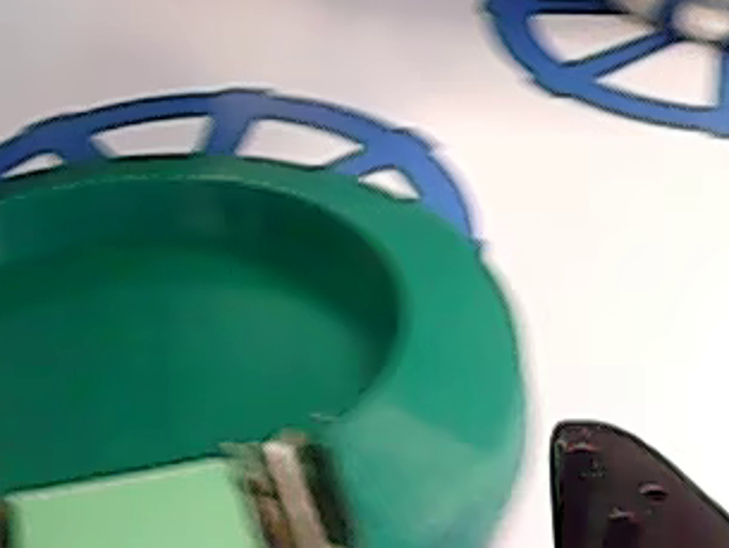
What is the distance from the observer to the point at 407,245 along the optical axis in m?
0.23

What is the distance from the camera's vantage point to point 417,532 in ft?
0.60

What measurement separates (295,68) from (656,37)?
77mm

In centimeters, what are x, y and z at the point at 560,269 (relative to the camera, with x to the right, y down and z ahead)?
(3.3, -0.1, 26.3)

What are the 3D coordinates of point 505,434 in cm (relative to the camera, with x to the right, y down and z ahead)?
(1.8, 2.1, 20.2)

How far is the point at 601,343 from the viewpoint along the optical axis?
0.24 meters

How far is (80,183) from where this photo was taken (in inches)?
10.17

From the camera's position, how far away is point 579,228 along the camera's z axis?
27.3cm

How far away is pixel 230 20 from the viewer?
35.4cm

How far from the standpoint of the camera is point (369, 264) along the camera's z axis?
0.773ft

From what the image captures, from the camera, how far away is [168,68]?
1.100 feet

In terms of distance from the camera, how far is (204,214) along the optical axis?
0.26 m

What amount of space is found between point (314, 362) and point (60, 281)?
0.05 metres

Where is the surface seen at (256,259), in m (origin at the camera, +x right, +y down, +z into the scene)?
(-0.017, -0.002, 0.256)
